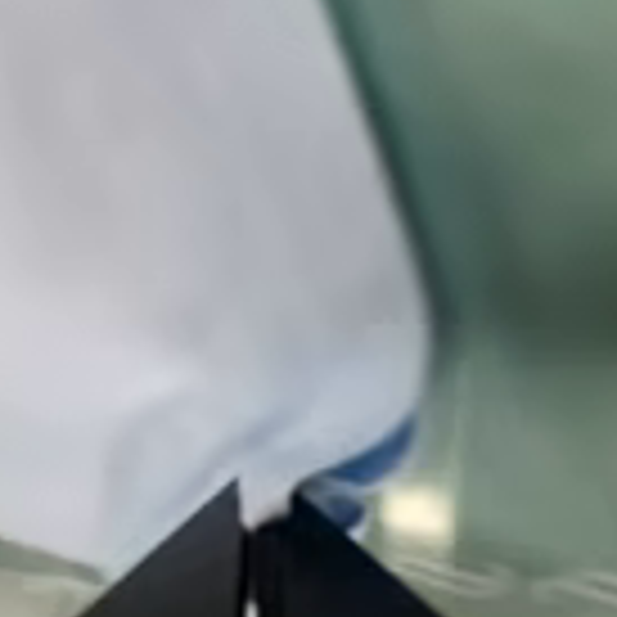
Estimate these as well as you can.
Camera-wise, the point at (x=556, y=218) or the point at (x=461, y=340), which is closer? the point at (x=556, y=218)
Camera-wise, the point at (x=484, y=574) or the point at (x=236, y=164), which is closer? the point at (x=236, y=164)
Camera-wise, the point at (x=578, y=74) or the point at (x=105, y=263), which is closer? the point at (x=578, y=74)
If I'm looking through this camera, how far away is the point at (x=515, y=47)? ~11.8 centimetres
